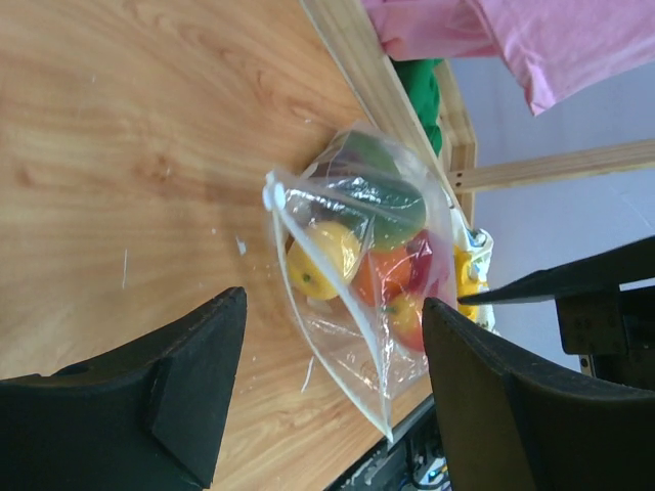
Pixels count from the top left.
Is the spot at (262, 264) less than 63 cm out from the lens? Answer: yes
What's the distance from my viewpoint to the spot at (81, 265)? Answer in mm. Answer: around 207 mm
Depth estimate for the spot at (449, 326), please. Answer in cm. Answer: around 10.9 cm
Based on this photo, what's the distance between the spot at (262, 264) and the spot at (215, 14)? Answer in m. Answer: around 0.195 m
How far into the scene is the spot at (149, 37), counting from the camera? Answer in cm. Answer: around 25.1 cm
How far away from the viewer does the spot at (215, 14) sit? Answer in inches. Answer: around 11.8 in
